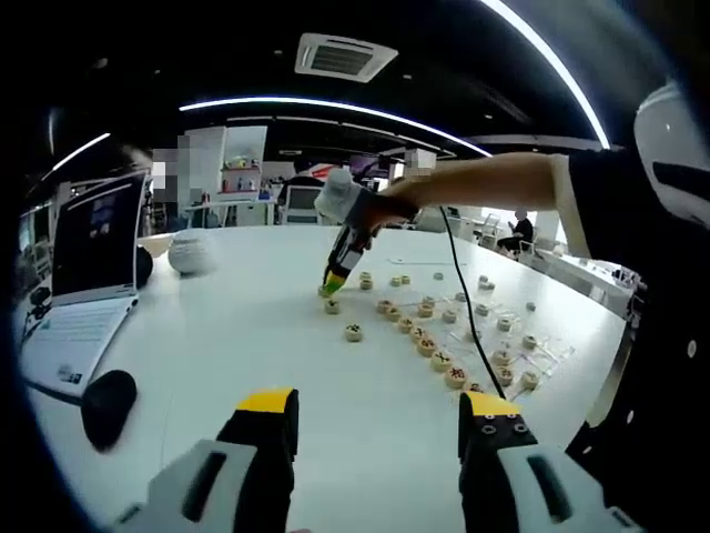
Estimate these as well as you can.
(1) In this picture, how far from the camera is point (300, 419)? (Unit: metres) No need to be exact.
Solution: I'd estimate 0.18 metres.
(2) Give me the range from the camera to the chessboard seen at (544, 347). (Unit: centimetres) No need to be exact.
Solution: 32 centimetres, roughly.
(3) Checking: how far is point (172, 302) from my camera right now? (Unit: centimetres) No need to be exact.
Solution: Approximately 30 centimetres.
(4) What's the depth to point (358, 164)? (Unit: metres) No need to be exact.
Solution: That's 3.08 metres.
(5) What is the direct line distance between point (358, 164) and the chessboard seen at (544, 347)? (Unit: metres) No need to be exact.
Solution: Best guess: 3.37 metres.
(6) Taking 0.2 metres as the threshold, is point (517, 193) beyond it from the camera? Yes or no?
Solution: yes
